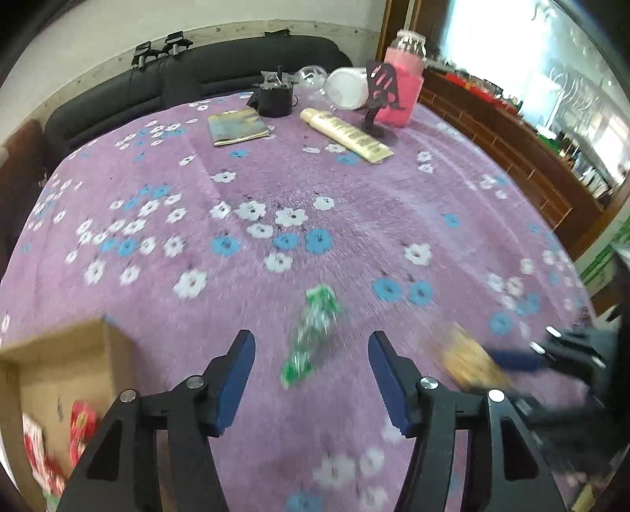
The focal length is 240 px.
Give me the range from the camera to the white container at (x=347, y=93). 0.330 m.
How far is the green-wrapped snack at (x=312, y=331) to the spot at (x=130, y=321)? 0.138 m.
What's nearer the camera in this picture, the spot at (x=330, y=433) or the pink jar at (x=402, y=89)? The spot at (x=330, y=433).
